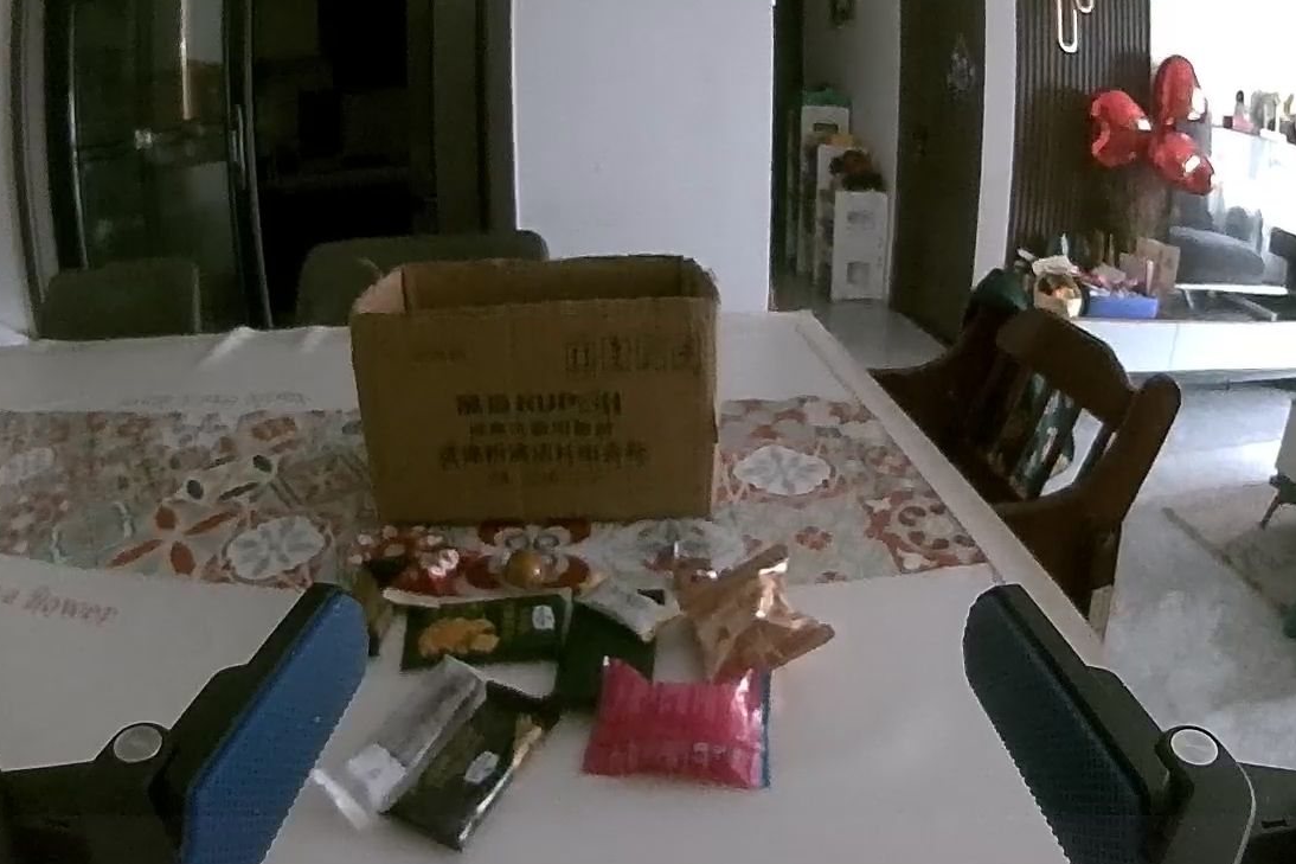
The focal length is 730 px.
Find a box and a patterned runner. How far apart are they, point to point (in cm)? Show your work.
Box: pixel (526, 391), depth ≈ 44.4 cm
Patterned runner: pixel (263, 498), depth ≈ 50.1 cm
Difference in the image plane ≈ 24.3 cm
Depth difference = 50.1 - 44.4 = 5.7 cm
Distance = sqrt(difference in the image plane^2 + depth difference^2) = sqrt(24.3^2 + 5.7^2) = 25.0 cm
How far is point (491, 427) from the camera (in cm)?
45.0
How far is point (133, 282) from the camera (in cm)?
93.4
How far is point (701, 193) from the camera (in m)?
1.68
